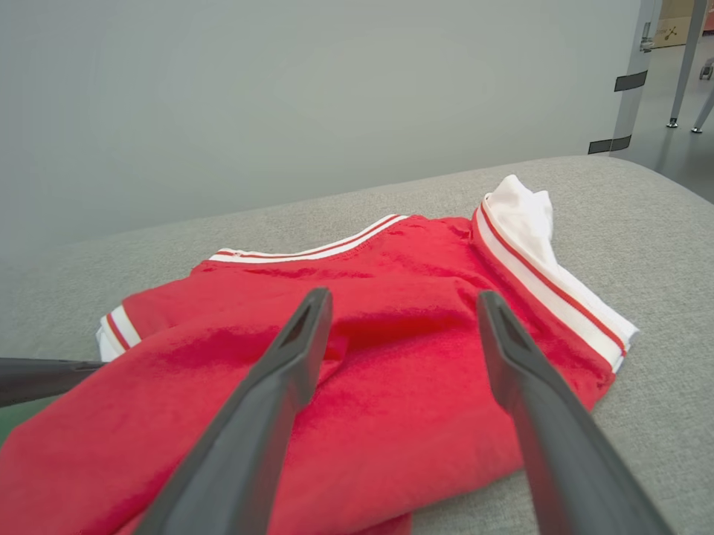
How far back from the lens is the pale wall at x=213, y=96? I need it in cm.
Approx. 54.0 cm
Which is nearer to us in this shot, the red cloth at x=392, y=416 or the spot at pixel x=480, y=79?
The red cloth at x=392, y=416
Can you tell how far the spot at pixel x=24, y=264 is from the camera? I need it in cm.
Approx. 40.3 cm
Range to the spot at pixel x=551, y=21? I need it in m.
Approx. 0.447 m
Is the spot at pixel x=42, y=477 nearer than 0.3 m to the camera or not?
Yes
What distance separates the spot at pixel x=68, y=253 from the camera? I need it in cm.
Approx. 40.2 cm
